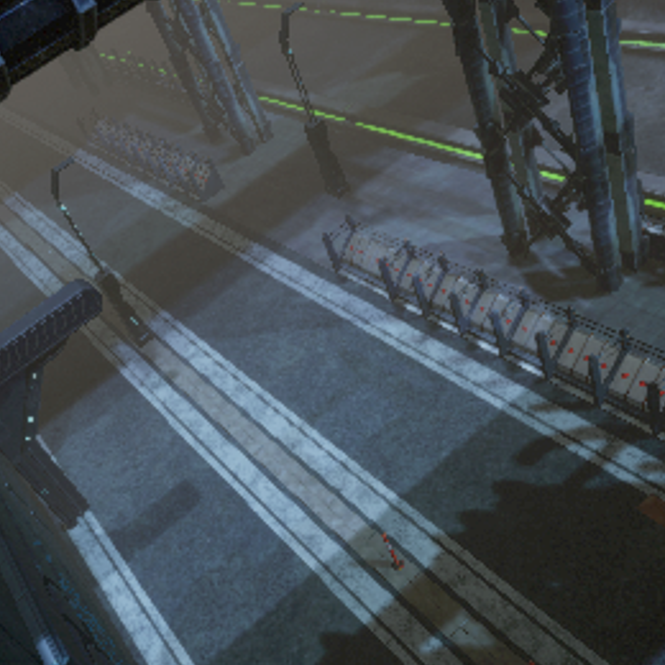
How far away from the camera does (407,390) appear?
18469 millimetres

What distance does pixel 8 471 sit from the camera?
15807 millimetres

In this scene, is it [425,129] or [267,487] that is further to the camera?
[425,129]

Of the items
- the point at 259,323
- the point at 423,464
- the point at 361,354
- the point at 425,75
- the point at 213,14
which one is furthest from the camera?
the point at 425,75

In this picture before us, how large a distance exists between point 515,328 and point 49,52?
1152 centimetres

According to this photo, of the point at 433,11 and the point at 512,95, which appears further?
the point at 433,11

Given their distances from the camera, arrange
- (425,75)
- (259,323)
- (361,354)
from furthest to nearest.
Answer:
(425,75) → (259,323) → (361,354)

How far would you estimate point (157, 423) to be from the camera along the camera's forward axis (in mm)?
20251

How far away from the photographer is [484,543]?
49.6 feet

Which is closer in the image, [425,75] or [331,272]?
[331,272]

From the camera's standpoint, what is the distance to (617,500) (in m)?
15.0

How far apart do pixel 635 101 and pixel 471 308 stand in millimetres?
11001

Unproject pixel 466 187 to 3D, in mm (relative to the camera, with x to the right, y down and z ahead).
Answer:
(3522, -3997, 23480)

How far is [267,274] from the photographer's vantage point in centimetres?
2353

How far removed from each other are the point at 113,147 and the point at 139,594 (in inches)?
844

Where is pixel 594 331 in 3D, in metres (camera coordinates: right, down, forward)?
(5.30, -0.02, 18.08)

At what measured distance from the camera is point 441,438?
17169 millimetres

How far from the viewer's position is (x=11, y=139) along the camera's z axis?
4001 centimetres

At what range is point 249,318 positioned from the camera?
22.3m

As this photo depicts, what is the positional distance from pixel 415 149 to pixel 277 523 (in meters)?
15.5

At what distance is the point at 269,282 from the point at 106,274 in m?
4.63

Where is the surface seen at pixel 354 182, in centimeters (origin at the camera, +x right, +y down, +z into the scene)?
(49, -462, 2567)

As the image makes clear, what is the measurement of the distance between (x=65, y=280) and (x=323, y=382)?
40.2 feet
